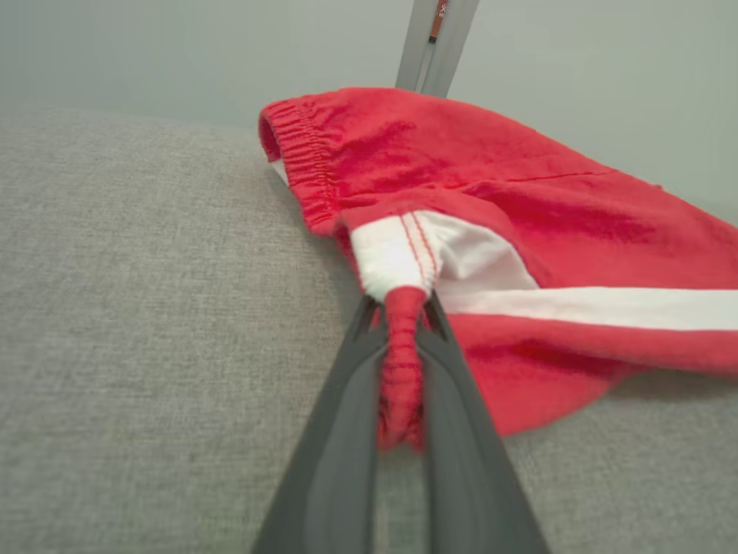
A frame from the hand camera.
In this image, which is closer: the spot at pixel <550, 456> or the spot at pixel <553, 42>?
The spot at pixel <550, 456>.
What depth would a depth sensor at the camera report for the pale plain wall @ <89, 46>?
About 17.5 in.
camera distance: the spot at pixel <669, 161> less than the spot at pixel <270, 468>?
Nope.
